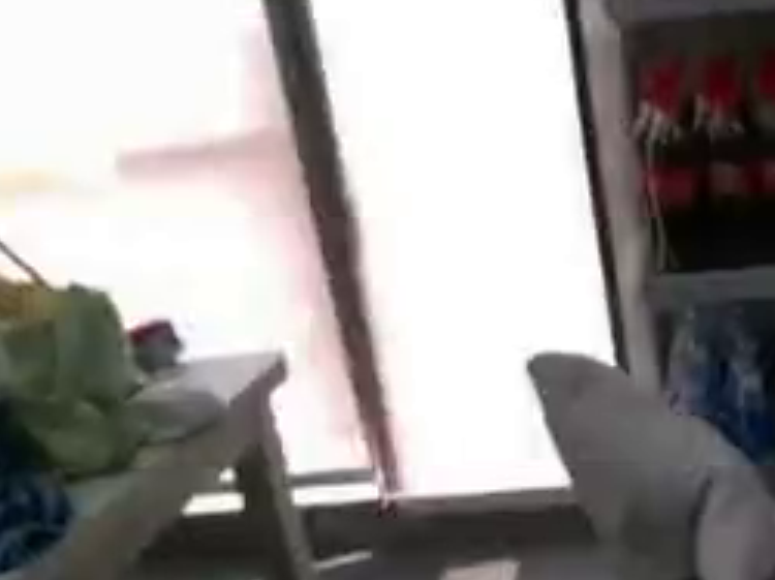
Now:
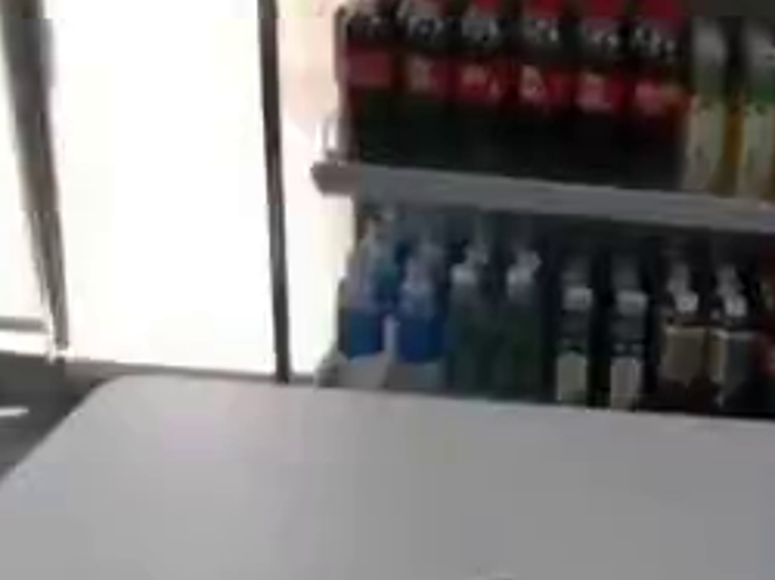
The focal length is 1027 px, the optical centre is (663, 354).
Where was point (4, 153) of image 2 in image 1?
[324, 323]
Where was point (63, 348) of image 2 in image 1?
[395, 492]
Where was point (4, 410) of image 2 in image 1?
[349, 557]
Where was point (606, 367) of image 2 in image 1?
out of view
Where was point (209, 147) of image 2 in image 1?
[498, 283]
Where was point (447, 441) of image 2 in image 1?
out of view
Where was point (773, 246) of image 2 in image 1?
out of view
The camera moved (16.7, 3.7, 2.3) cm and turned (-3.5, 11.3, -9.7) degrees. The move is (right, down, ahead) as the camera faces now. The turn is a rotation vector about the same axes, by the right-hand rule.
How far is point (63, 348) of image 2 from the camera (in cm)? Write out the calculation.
Same point in image 1: (395, 492)
Lens distortion: small
Without the rotation = (395, 492) rotated by (3.5, -11.3, 9.7) degrees = (151, 368)
Parallax in x = 151 - 63 = 88 px
Pixels from centre = 151 - 663 = -512 px
Depth = (focal length * move right - pixels from centre * move ahead) / parallax = (1027 * 16.7 - (-512) * 2.3) / 88 = (17150.9 - (-1177.6)) / 88 = 18328.5 / 88 = 208.3 cm
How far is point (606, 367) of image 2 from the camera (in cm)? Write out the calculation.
Same point in image 1: out of view, so can't triangulate
Depth by eye ≈ 142.0 cm
